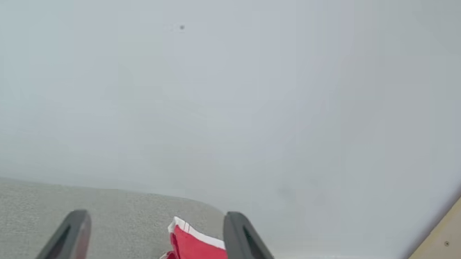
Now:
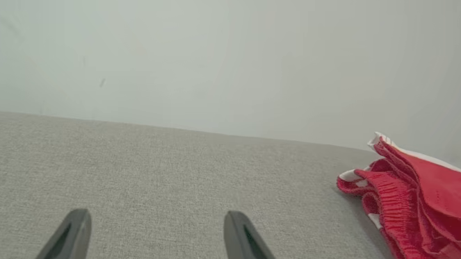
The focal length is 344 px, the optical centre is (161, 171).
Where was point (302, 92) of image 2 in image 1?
[150, 130]
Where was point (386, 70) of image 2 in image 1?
[229, 114]
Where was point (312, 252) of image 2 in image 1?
out of view
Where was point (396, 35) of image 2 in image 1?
[238, 83]
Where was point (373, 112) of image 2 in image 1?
[218, 152]
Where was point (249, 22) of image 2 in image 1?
[91, 54]
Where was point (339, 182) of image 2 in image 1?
out of view
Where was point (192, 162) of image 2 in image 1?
out of view
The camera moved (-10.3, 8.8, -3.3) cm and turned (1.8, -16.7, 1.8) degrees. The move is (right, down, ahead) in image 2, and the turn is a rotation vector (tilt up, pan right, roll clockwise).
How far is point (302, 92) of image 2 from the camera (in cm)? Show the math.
In image 1: (150, 130)
Lens distortion: small
Without the rotation = (150, 130) rotated by (-1.8, 16.7, -1.8) degrees = (251, 139)
Disparity in x = 251 − 302 = -51 px
Pixels from centre = 251 − 161 = 90 px
Depth = (focal length × move right − pixels from centre × move ahead) ÷ disparity = (344 × (-10.3) − 90 × (-3.3)) ÷ (-51) = (-3543.2 − (-297)) ÷ (-51) = -3246.2 ÷ (-51) = 63.7 cm
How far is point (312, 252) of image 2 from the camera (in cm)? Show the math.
In image 1: out of view, so can't triangulate
Depth by eye ≈ 25.3 cm
